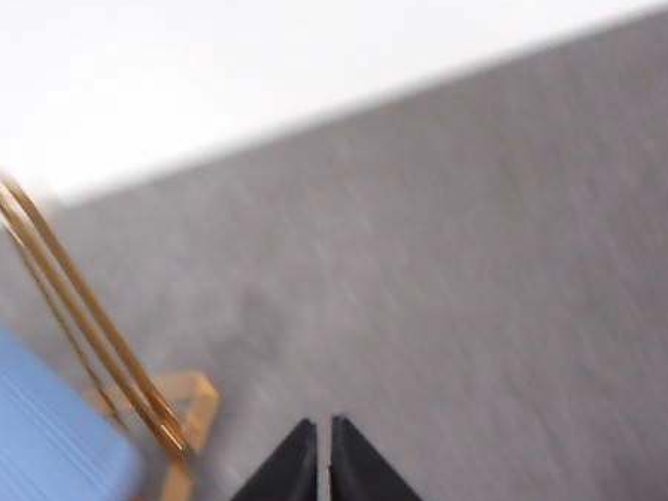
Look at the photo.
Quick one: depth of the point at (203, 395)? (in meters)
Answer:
I'd say 0.406 meters.
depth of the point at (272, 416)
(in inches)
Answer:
Maybe 14.5 inches.
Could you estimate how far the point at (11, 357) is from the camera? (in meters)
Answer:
That's 0.280 meters.
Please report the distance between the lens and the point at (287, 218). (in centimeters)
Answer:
About 57.0 centimeters from the camera.
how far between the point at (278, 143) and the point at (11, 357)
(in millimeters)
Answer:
Approximately 483 millimeters.
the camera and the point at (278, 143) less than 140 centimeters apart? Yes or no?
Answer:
yes
